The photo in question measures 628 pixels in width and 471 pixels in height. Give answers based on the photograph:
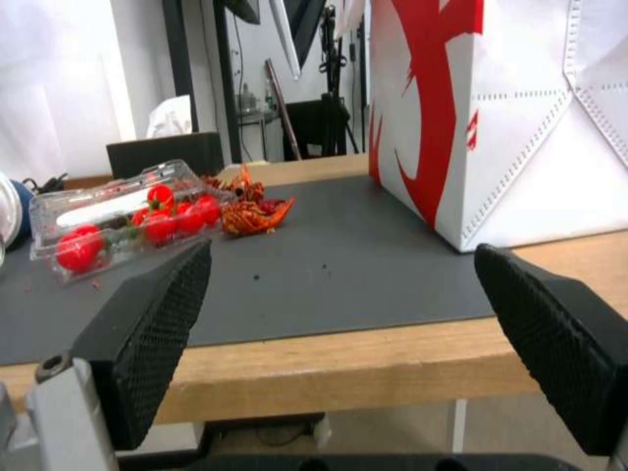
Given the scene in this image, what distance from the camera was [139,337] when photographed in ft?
0.245

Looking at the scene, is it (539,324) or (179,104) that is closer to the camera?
(539,324)

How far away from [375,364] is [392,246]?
0.143 metres

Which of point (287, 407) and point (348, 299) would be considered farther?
point (348, 299)

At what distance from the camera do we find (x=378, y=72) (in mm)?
399

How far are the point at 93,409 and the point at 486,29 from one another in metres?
0.281

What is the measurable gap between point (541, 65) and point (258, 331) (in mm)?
268

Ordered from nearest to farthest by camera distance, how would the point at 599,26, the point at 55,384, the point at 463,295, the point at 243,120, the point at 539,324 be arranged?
1. the point at 55,384
2. the point at 539,324
3. the point at 463,295
4. the point at 599,26
5. the point at 243,120

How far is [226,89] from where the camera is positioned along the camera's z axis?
4.223 feet

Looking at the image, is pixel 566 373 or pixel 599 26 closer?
pixel 566 373

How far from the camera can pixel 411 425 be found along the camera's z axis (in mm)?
1113

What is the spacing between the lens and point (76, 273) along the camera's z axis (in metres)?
0.317

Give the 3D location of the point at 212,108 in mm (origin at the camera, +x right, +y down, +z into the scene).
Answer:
(-375, -350, 1163)

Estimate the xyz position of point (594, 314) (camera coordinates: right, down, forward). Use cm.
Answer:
(6.9, 1.5, 7.7)

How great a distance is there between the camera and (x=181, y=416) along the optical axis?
0.190 meters

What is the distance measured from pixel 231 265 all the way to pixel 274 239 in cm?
6.1

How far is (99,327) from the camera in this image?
7.6 centimetres

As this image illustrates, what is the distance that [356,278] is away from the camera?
0.864 feet

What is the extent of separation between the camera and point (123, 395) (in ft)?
0.227

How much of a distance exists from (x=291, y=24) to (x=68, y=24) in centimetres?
76.8

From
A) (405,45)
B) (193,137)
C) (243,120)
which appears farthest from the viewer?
(243,120)

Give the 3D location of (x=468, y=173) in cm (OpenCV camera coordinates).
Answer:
(12.5, -3.8, 25.7)

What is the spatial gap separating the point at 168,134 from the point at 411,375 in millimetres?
748
